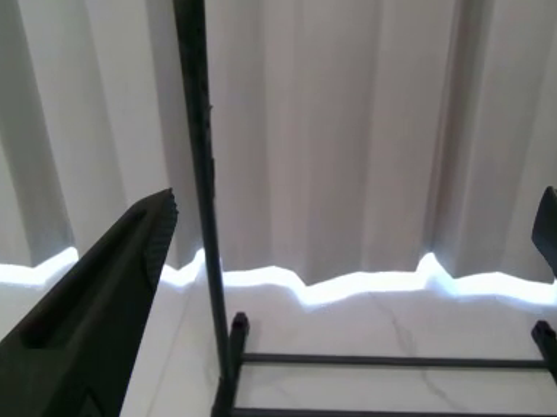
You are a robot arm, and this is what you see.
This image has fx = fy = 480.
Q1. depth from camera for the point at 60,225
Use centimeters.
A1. 135.3 centimeters

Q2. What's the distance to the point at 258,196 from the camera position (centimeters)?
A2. 119.6 centimeters

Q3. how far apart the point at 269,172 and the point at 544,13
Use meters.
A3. 0.685 meters

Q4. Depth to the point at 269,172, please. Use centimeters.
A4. 116.4 centimeters

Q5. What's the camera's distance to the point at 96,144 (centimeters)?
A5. 117.8 centimeters

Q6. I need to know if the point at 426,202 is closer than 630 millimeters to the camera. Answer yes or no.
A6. No

